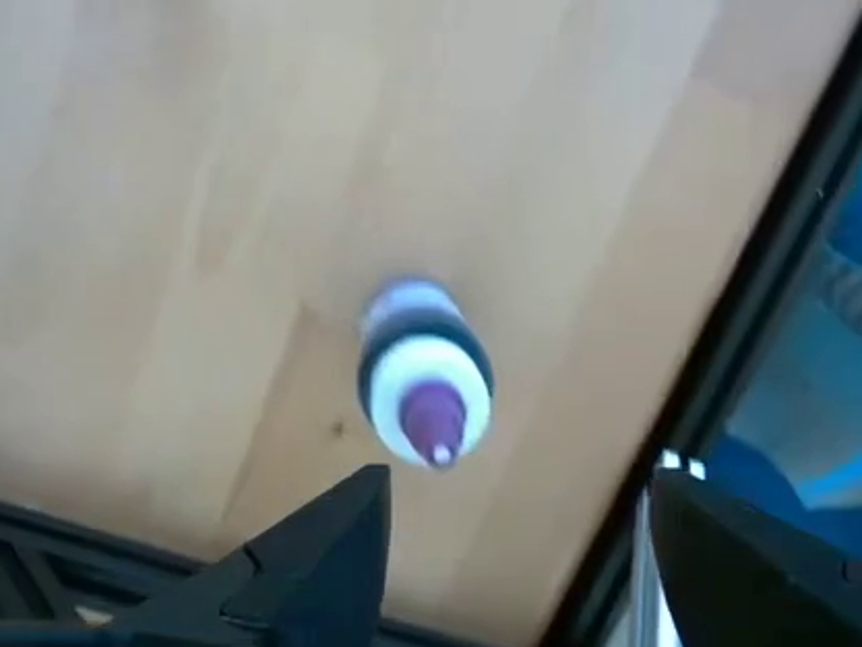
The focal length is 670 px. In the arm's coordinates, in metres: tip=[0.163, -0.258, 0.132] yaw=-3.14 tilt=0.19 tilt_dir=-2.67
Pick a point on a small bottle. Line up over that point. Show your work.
Small bottle: pixel (424, 387)
Spot straight below the gripper: (472, 417)
Gap right in the picture: about -0.010 m
Gap up in the picture: about 0.007 m
Picture right, in the arm's axes = (cos(yaw), sin(yaw)) = (cos(-3.14), sin(-3.14)) = (-1.000, -0.002)
Picture up, in the arm's axes = (-sin(yaw), cos(yaw)) = (0.002, -1.000)
Move = gap right * picture right + gap up * picture up = -0.010 * (-1.000, -0.002) + 0.007 * (0.002, -1.000) = (0.010, -0.007) m
Target = tip + move = (0.163, -0.258) + (0.010, -0.007) = (0.173, -0.265) m
Length of the move = sqrt(0.010^2 + (-0.007)^2) = 0.012 m
Lined up before the move (within 0.02 m)? 0.012 < 0.02, so yes
